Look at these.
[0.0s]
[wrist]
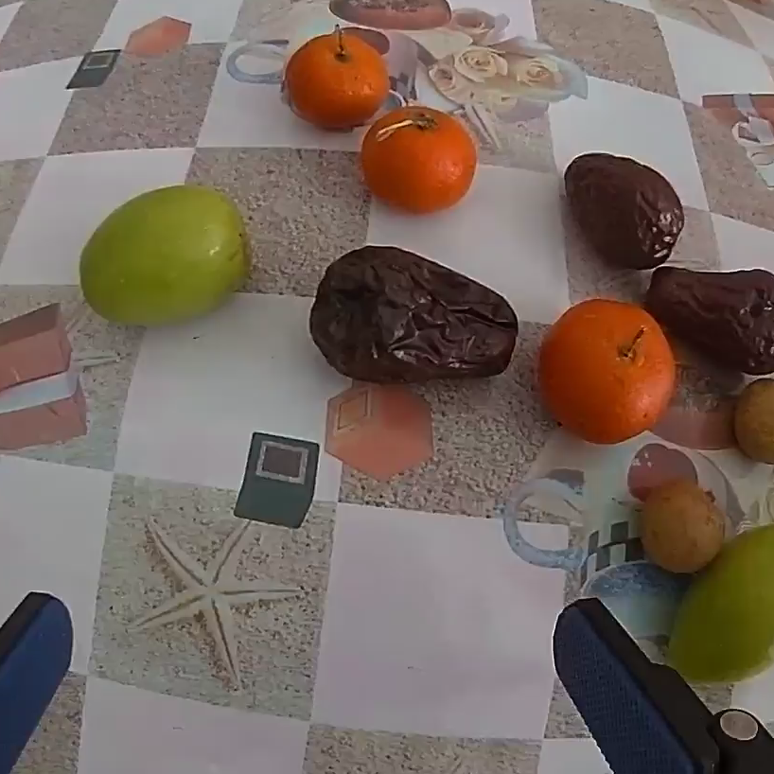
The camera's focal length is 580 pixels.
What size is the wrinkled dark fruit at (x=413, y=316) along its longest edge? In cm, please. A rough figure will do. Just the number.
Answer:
6
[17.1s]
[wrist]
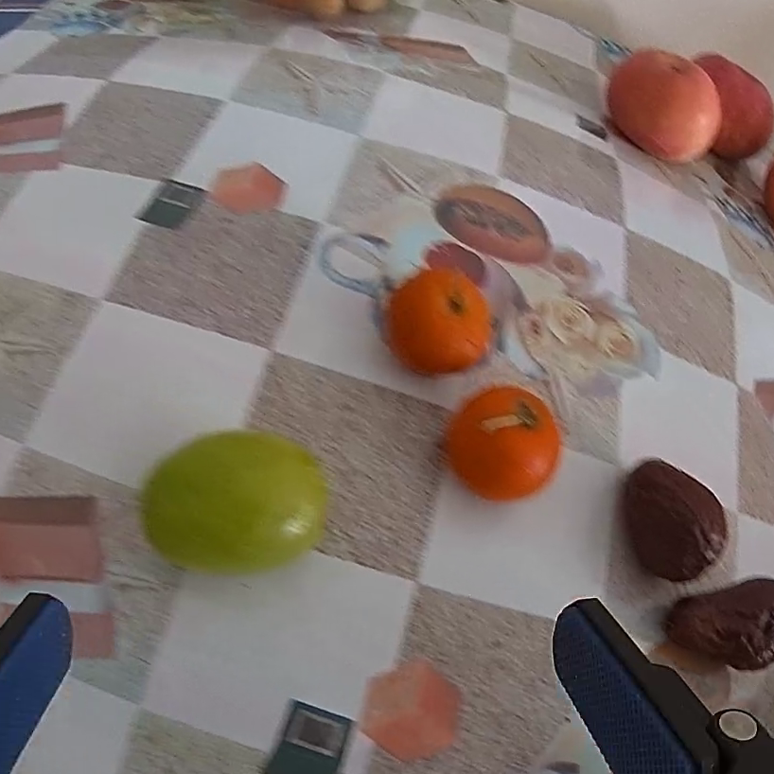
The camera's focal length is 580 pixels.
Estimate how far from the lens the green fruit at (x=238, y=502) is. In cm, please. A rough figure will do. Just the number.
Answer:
14
